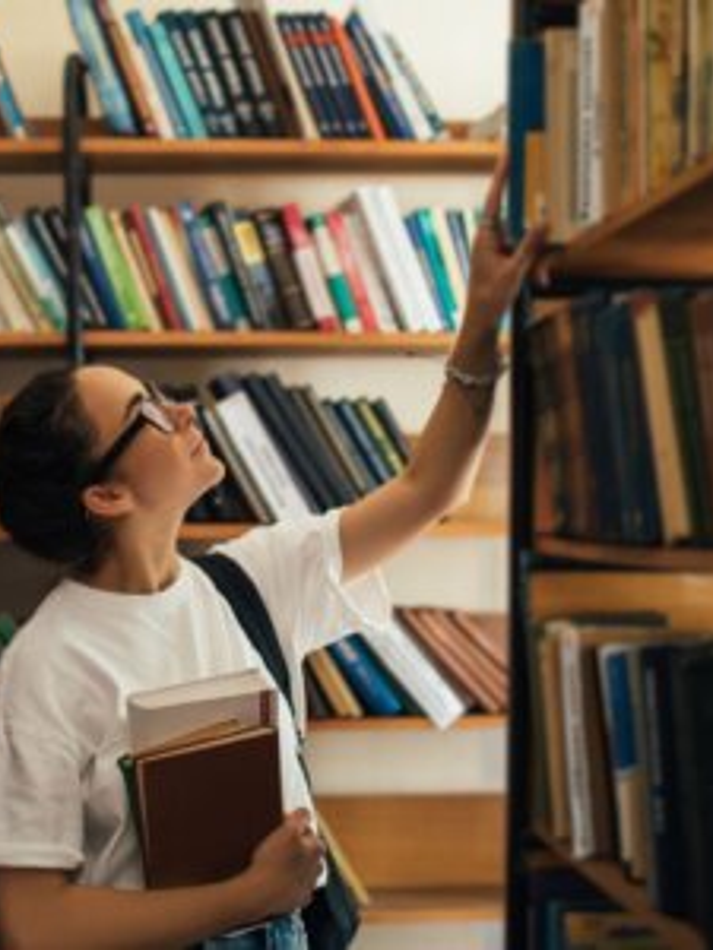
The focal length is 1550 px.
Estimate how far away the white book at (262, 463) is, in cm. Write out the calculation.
Edge pixels: (226, 396), (297, 519)
True span ≈ 29.0 cm
Span in the image = sqrt((297 - 226)^2 + (519 - 396)^2) = 142 px
Depth = focal length * true span / span in the image = 1550 * 29.0 / 142 = 316.5 cm
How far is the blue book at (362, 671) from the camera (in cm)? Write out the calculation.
Edge pixels: (341, 639), (392, 715)
True span ≈ 18.9 cm
Span in the image = sqrt((392 - 341)^2 + (715 - 639)^2) = 92 px
Depth = focal length * true span / span in the image = 1550 * 18.9 / 92 = 318.4 cm
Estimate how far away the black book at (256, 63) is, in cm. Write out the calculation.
Edge pixels: (240, 6), (269, 136)
True span ≈ 27.8 cm
Span in the image = sqrt((269 - 240)^2 + (136 - 6)^2) = 133 px
Depth = focal length * true span / span in the image = 1550 * 27.8 / 133 = 324.0 cm
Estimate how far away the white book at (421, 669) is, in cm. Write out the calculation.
Edge pixels: (378, 628), (456, 722)
True span ≈ 25.2 cm
Span in the image = sqrt((456 - 378)^2 + (722 - 628)^2) = 122 px
Depth = focal length * true span / span in the image = 1550 * 25.2 / 122 = 320.2 cm
